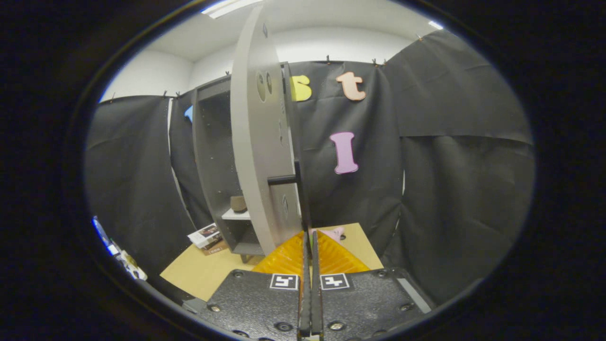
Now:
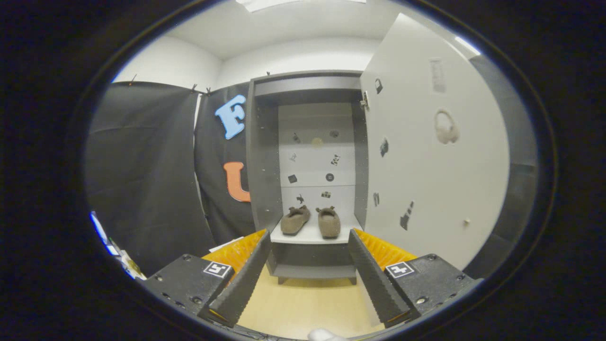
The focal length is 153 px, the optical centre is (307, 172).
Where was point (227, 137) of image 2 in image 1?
hidden
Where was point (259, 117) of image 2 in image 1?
[204, 117]
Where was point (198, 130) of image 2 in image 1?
[171, 132]
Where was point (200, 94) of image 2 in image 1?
[171, 98]
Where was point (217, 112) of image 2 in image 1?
[186, 113]
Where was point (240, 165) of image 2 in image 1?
hidden
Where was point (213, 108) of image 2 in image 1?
[183, 109]
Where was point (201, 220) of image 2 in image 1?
[183, 212]
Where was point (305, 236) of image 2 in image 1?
[248, 213]
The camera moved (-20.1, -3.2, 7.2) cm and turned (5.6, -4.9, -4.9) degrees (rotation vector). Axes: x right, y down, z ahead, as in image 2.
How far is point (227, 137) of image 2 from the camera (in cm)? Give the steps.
In image 1: hidden, so can't triangulate
Depth ≈ 95.2 cm
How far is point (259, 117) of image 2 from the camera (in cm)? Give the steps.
In image 1: (204, 117)
Lens distortion: too large to triangulate
Depth ≈ 50.1 cm
